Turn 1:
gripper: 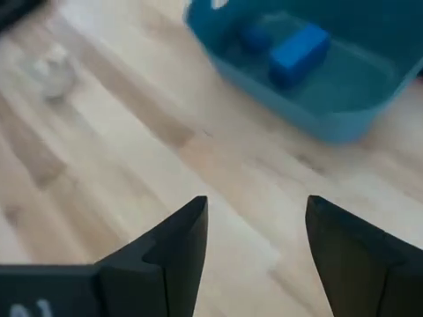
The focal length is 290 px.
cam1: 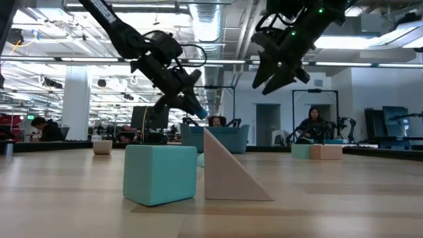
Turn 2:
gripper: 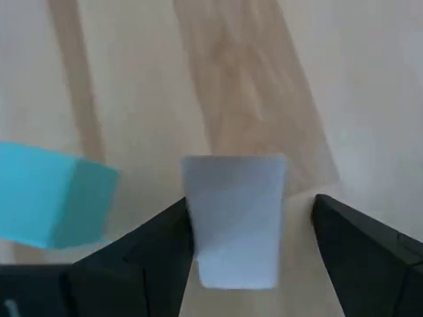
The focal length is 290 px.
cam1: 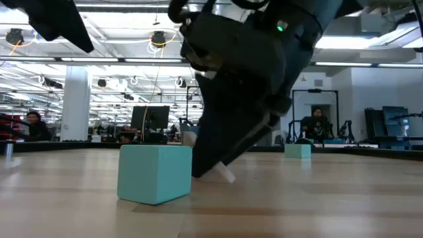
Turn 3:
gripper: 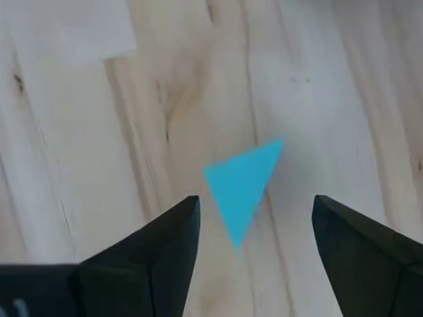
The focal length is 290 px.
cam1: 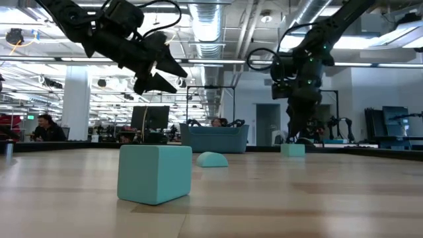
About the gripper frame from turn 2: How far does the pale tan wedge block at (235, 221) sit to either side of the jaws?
left: 1.0 centimetres
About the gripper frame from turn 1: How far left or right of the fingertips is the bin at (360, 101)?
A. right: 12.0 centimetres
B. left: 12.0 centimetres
A
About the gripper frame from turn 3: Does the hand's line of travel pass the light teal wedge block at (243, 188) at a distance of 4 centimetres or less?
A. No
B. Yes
B
